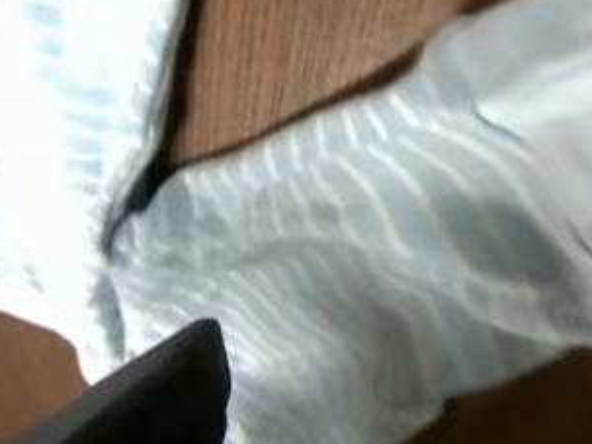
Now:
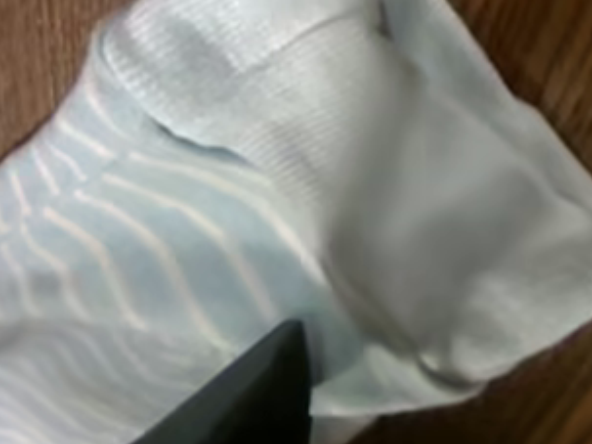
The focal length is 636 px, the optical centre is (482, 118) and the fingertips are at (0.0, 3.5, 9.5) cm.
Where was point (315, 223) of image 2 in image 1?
[568, 189]
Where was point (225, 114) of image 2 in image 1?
[526, 105]
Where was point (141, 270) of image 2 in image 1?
[407, 212]
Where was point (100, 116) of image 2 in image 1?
[428, 93]
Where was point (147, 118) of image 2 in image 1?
[466, 100]
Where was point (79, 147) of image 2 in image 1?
[394, 114]
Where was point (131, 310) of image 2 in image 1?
[398, 240]
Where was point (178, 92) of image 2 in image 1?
[499, 85]
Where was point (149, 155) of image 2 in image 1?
[445, 127]
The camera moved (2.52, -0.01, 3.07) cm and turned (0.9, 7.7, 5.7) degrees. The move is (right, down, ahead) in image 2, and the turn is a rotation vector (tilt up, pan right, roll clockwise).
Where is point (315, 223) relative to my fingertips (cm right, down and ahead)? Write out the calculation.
Match in image 1: (568, 189)
Lens distortion: small
With the camera's turn undone = (568, 189) rotated by (-0.9, -7.7, -5.7) degrees = (489, 194)
Parallax in x = 489 - 315 = 174 px
Pixels from centre = 489 - 482 = 7 px
Depth = (focal length · move right - pixels from centre · move ahead) / parallax = (636 · 2.52 - 7 · 3.07) / 174 = (1602.72 - 21.49) / 174 = 1581.23 / 174 = 9.1 cm
Right of the camera = (x - centre x) · depth / focal length = (315 - 482) · 9.1 / 636 = -2.4 cm
Down from the camera = (y - centre y) · depth / focal length = (223 - 118) · 9.1 / 636 = 1.5 cm
From the fingertips = (right, down, depth) - fingertips = (-2.4, 1.5, 9.1) - (0.0, 3.5, 9.5) = (-2.4, -2.0, -0.4) cm
If I closed now, would that point be between the fingertips? no
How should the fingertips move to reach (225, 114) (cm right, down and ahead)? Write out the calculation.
Match in image 1: (526, 105)
Lens distortion: small
With the camera's turn undone = (526, 105) rotated by (-0.9, -7.7, -5.7) degrees = (440, 115)
Parallax in x = 440 - 225 = 215 px
Pixels from centre = 440 - 482 = -42 px
Depth = (focal length · move right - pixels from centre · move ahead) / parallax = (636 · 2.52 - (-42) · 3.07) / 215 = (1602.72 - (-128.94)) / 215 = 1731.66 / 215 = 8.1 cm
Right of the camera = (x - centre x) · depth / focal length = (225 - 482) · 8.1 / 636 = -3.3 cm
Down from the camera = (y - centre y) · depth / focal length = (114 - 118) · 8.1 / 636 = -0.1 cm
From the fingertips = (right, down, depth) - fingertips = (-3.3, -0.1, 8.1) - (0.0, 3.5, 9.5) = (-3.3, -3.6, -1.4) cm
If I closed now, would that point be between the fingertips? no
